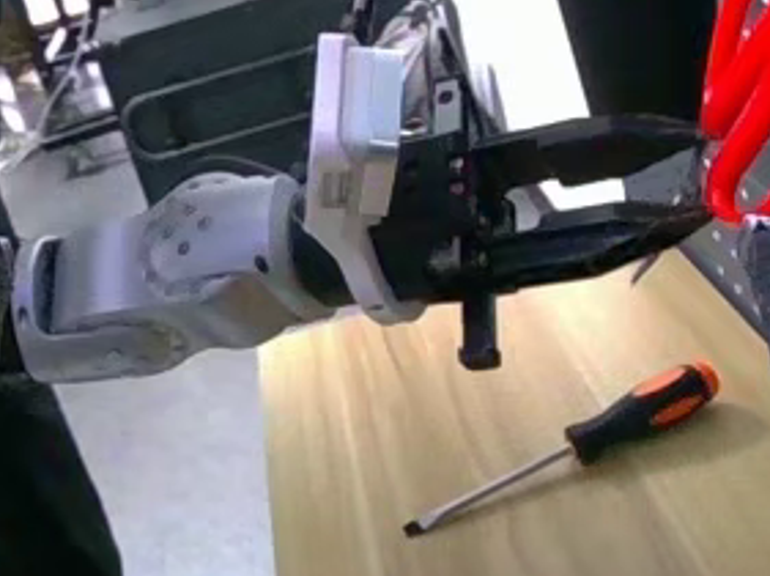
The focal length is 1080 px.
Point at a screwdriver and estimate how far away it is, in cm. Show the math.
Position in the image: (675, 393)
Opposite edges: (407, 531), (716, 376)
Size in pixels = √((716 - 407)² + (531 - 376)²) = 346 px
True size ≈ 17.9 cm
Distance from the camera = focal length × true size / size in pixels = 1080 × 17.9 / 346 = 55.9 cm
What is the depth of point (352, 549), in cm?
54.4
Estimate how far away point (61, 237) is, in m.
0.471
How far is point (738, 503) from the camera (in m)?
0.492
